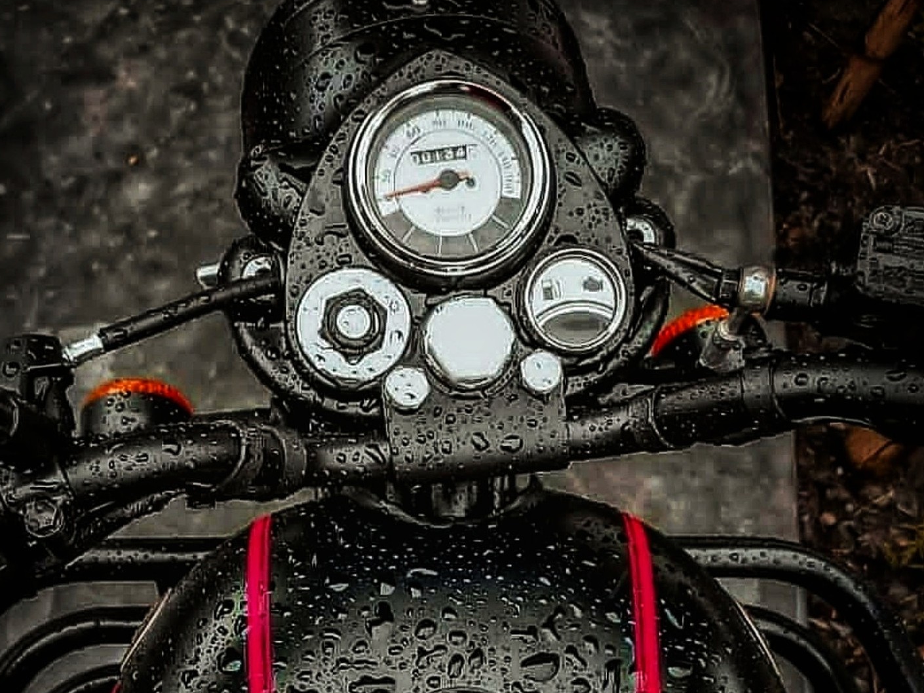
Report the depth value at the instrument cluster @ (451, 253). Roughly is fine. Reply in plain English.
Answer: It's about 36 in away.
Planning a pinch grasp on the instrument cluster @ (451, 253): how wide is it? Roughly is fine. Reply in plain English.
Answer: Close to 7 in.
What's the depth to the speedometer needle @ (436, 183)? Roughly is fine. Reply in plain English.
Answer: It's about 36 in away.
